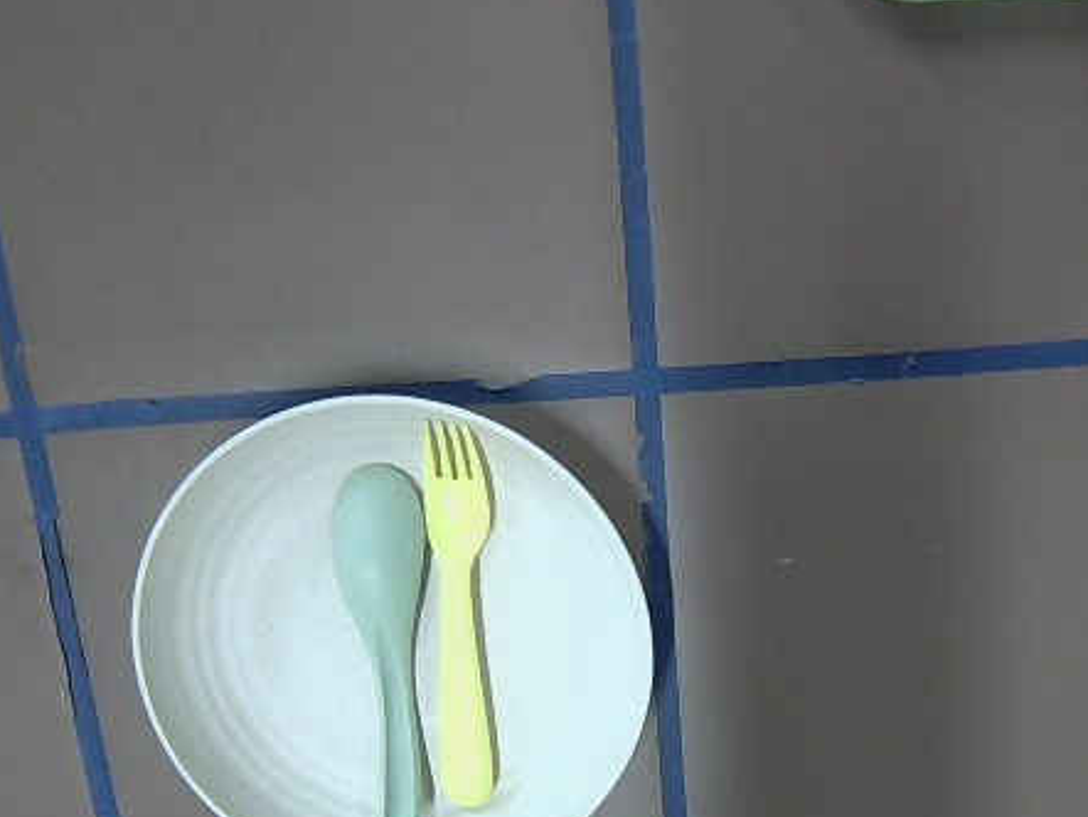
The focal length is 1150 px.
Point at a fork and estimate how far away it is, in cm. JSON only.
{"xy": [459, 515], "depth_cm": 44.0}
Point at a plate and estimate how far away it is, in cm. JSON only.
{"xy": [252, 663], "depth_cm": 46.7}
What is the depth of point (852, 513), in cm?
44.8
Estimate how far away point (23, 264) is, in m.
0.43
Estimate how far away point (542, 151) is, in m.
0.41
